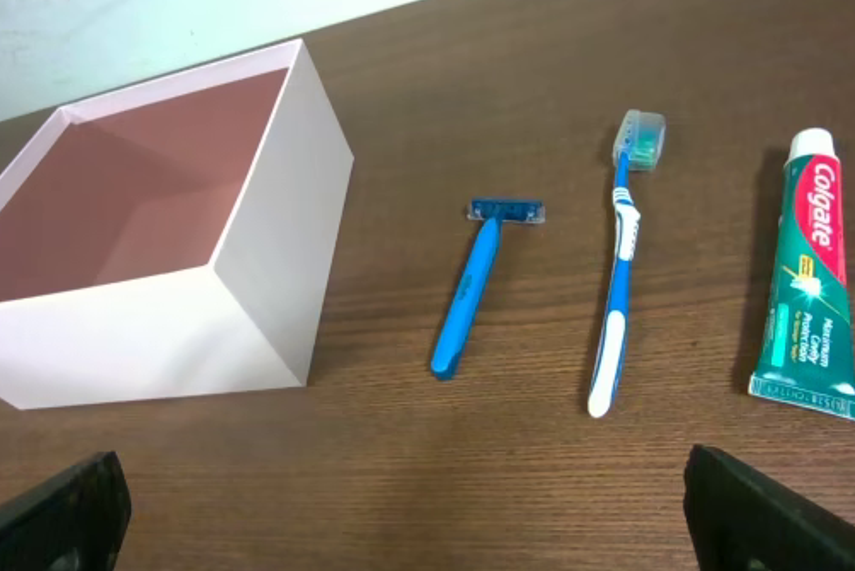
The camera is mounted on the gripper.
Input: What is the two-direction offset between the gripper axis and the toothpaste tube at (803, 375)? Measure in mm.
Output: right by 151, down by 45
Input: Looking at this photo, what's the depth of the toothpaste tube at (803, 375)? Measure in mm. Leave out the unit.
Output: 202
